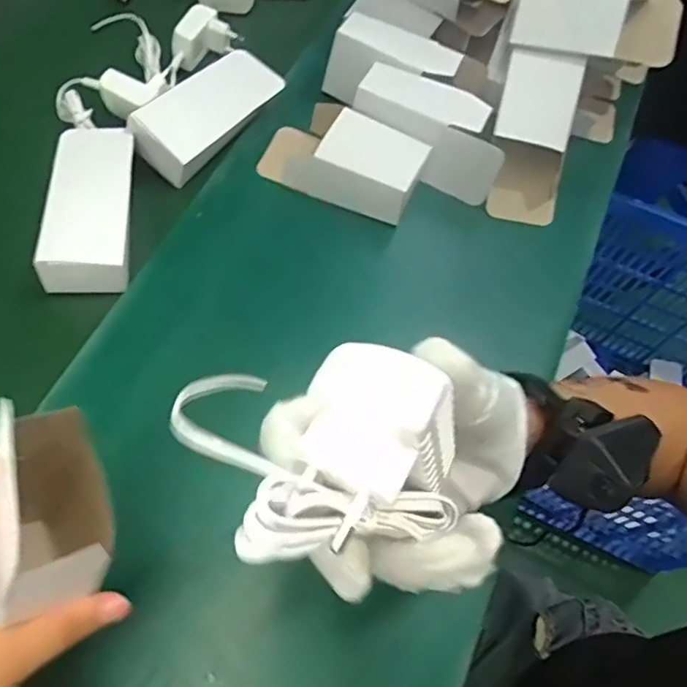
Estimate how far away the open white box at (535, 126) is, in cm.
51.0
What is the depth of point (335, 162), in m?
0.499
